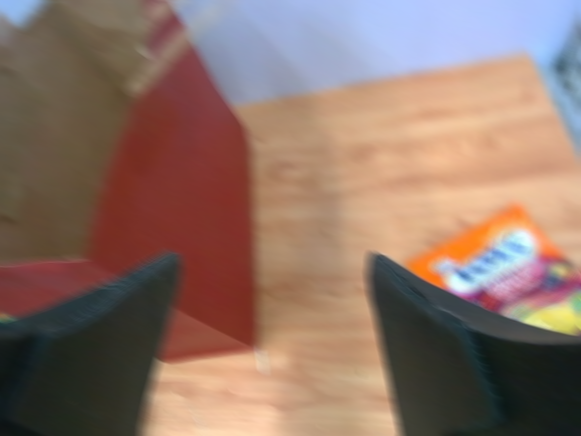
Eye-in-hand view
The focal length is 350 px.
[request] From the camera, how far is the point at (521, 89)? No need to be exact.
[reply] 0.47 m.
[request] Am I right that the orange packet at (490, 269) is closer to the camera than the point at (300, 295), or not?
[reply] Yes.
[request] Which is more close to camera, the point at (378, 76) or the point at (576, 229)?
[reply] The point at (576, 229).
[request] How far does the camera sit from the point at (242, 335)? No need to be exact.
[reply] 0.36 m.
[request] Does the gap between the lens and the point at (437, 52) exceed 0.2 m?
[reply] Yes.
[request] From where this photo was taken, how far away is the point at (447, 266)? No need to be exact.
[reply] 0.38 m.
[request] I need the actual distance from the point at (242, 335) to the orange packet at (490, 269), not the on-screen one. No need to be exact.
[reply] 0.26 m.
